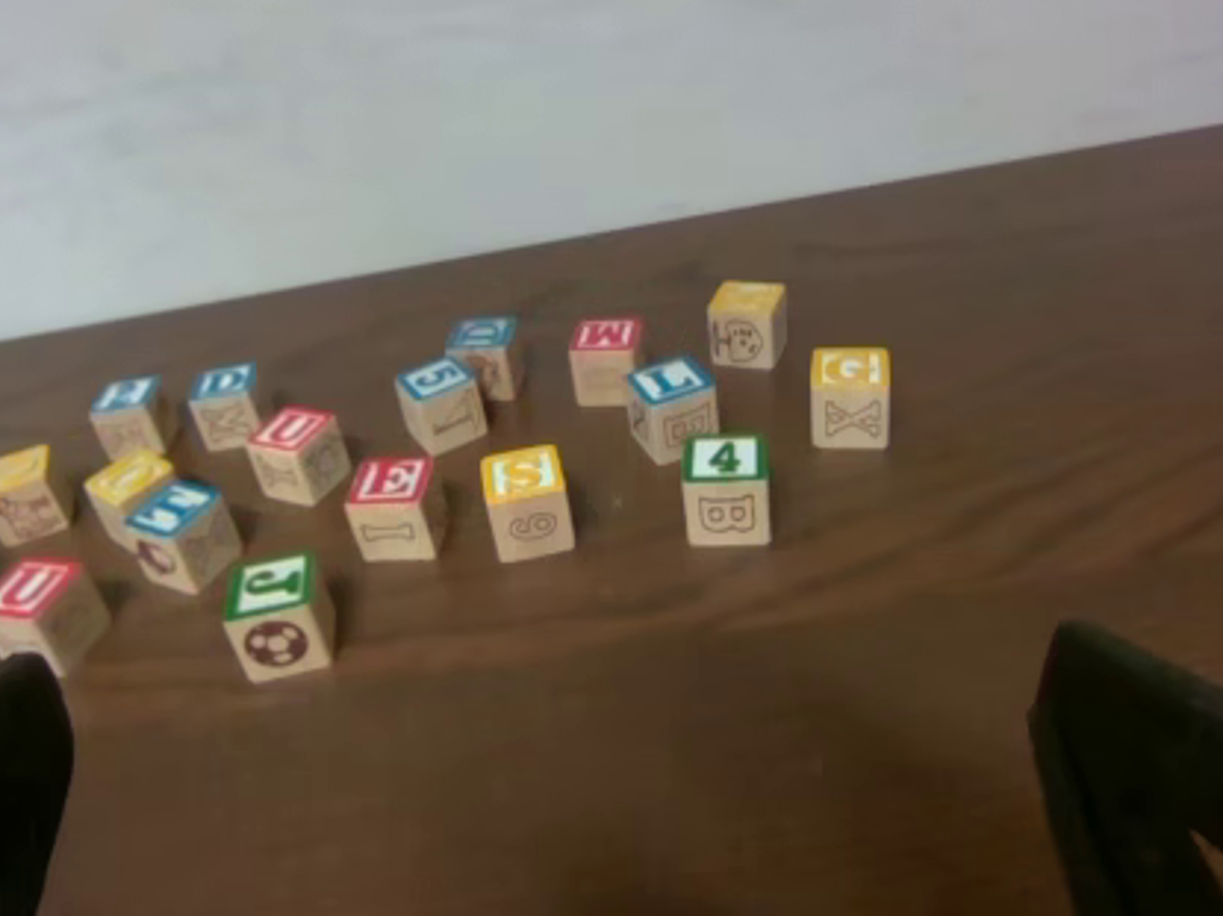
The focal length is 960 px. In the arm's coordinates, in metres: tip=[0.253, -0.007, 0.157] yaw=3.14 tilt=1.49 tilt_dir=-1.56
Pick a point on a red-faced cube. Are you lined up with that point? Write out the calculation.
Red-faced cube: pixel (399, 508)
Spot straight below the gripper: below the image
Offset right in the image ≈ -0.073 m
Offset up in the image ≈ 0.227 m
Image right, in the arm's axes = (cos(yaw), sin(yaw)) = (cos(3.14), sin(3.14)) = (-1.000, 0.002)
Image up, in the arm's axes = (-sin(yaw), cos(yaw)) = (-0.002, -1.000)
Move = offset right × image right + offset up × image up = -0.073 × (-1.000, 0.002) + 0.227 × (-0.002, -1.000) = (0.073, -0.227) m
Target = tip + move = (0.253, -0.007) + (0.073, -0.227) = (0.326, -0.234) m
Distance to move = √(0.073² + (-0.227)²) = 0.238 m
Lined up (within 0.02 m)? 0.238 ≥ 0.02, so no
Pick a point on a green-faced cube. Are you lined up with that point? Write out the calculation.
Green-faced cube: pixel (281, 611)
Spot straight below the gripper: below the image
Offset right in the image ≈ -0.108 m
Offset up in the image ≈ 0.178 m
Image right, in the arm's axes = (cos(yaw), sin(yaw)) = (cos(3.14), sin(3.14)) = (-1.000, 0.002)
Image up, in the arm's axes = (-sin(yaw), cos(yaw)) = (-0.002, -1.000)
Move = offset right × image right + offset up × image up = -0.108 × (-1.000, 0.002) + 0.178 × (-0.002, -1.000) = (0.108, -0.178) m
Target = tip + move = (0.253, -0.007) + (0.108, -0.178) = (0.361, -0.185) m
Distance to move = √(0.108² + (-0.178)²) = 0.208 m
Lined up (within 0.02 m)? 0.208 ≥ 0.02, so no
